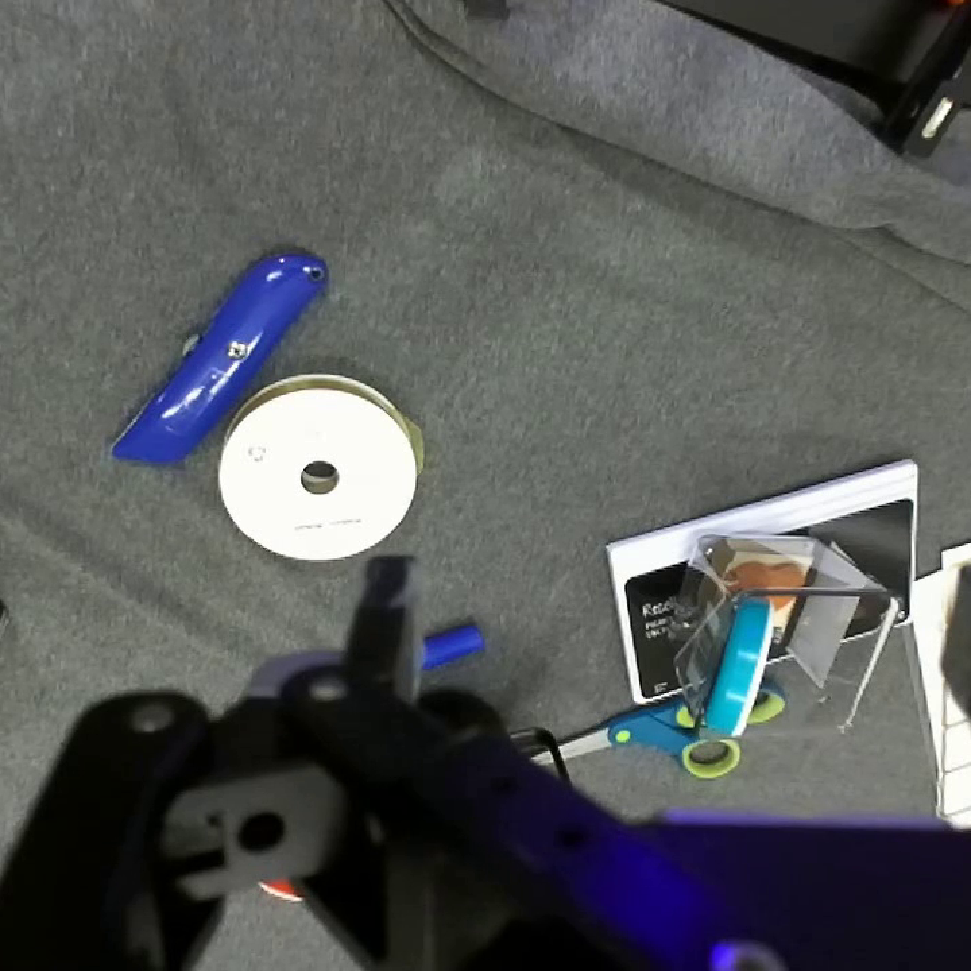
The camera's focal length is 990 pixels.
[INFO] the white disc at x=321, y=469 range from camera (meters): 0.523
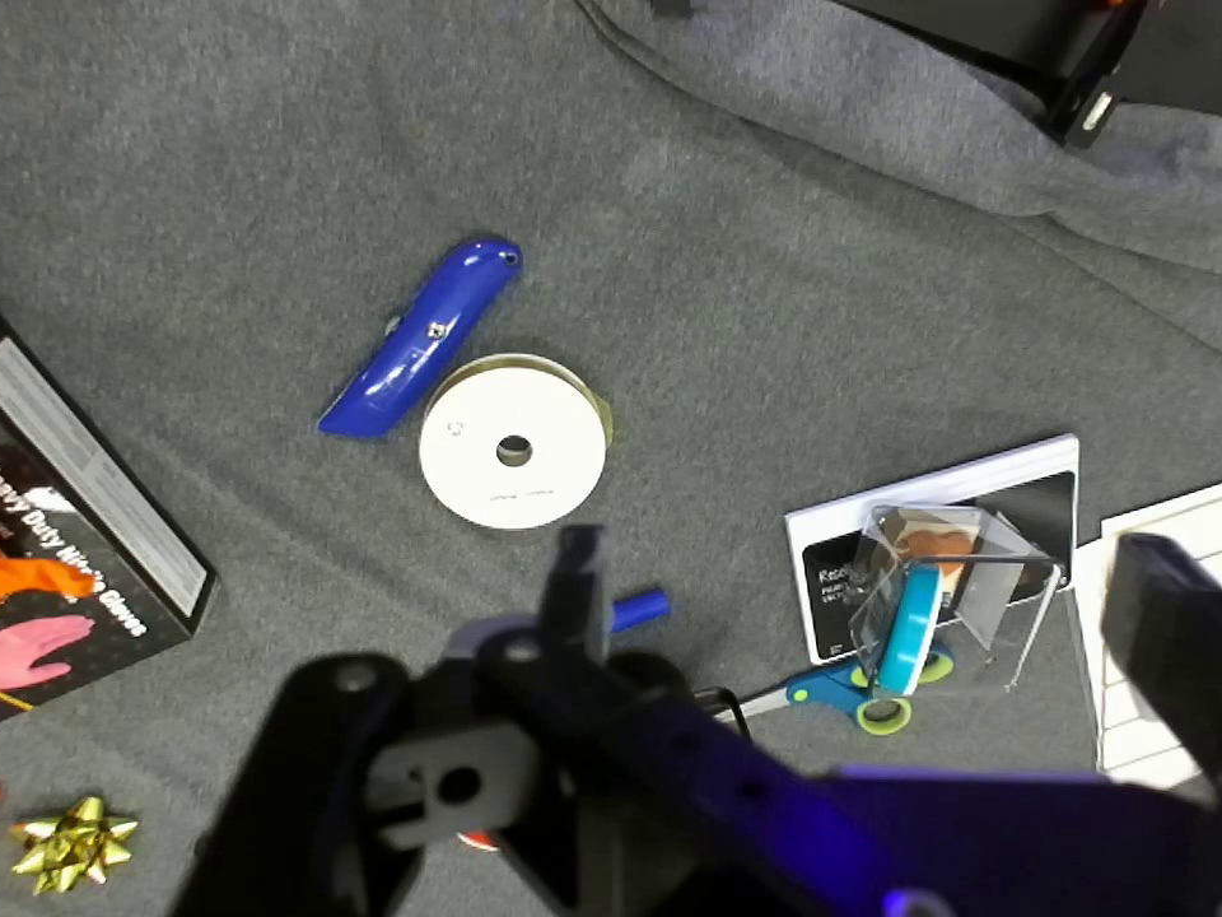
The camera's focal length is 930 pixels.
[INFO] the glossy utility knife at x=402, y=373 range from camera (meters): 0.491
